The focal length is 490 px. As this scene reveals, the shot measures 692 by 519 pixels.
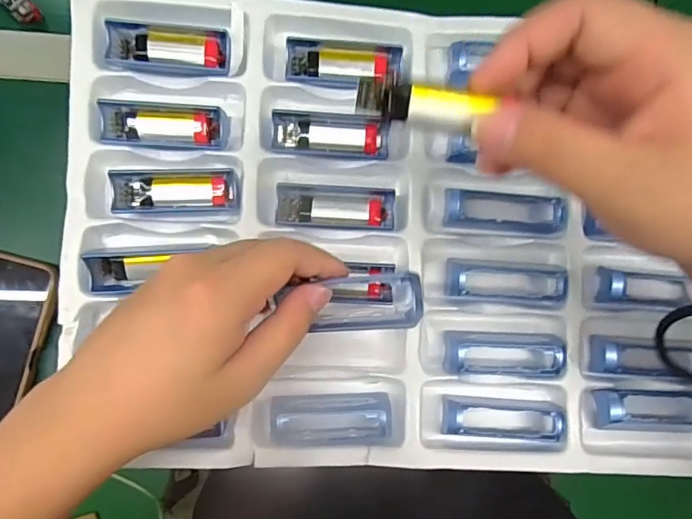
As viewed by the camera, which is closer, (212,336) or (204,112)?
(212,336)

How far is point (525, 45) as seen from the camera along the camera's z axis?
0.617 ft

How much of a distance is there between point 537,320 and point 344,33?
242mm

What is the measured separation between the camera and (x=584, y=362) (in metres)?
0.343

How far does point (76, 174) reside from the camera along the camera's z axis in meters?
0.329

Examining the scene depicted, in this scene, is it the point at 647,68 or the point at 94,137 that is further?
the point at 94,137

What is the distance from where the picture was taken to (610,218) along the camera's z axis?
18.8 cm

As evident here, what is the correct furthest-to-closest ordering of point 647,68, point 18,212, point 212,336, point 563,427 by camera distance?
point 18,212 → point 563,427 → point 212,336 → point 647,68

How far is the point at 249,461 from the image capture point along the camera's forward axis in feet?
1.021

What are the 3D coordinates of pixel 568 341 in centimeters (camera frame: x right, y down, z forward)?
(15.2, 5.6, 33.1)

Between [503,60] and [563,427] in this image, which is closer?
[503,60]

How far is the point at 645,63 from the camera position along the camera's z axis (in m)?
0.177

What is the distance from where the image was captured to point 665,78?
0.175 meters

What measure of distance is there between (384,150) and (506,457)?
0.223 m

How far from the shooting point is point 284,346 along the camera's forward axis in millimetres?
241

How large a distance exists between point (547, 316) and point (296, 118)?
220 mm

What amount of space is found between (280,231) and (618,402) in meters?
0.253

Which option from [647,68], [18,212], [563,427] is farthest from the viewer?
[18,212]

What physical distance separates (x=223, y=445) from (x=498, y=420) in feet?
0.632

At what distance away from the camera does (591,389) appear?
33.6 centimetres

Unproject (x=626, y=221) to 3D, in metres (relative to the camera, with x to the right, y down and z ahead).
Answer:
(0.107, -0.014, 0.186)

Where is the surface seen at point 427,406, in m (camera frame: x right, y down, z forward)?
(0.057, 0.103, 0.337)
